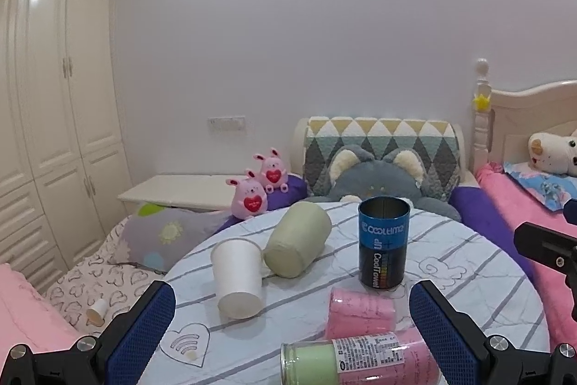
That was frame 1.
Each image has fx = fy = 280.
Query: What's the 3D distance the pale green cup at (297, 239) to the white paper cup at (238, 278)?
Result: 10.2 cm
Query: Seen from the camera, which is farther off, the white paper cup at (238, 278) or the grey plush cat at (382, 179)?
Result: The grey plush cat
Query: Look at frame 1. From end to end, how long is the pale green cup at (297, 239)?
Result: 12.2 cm
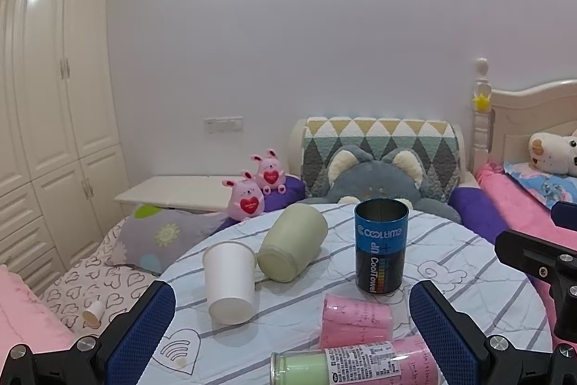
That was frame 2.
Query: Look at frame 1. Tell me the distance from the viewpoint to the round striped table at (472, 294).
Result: 30.6 cm
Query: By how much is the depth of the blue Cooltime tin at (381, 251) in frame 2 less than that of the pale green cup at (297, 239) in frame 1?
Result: 7.3 cm
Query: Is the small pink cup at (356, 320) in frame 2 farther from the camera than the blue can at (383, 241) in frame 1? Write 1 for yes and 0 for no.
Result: 0
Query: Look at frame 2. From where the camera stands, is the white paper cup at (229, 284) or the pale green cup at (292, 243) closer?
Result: The white paper cup
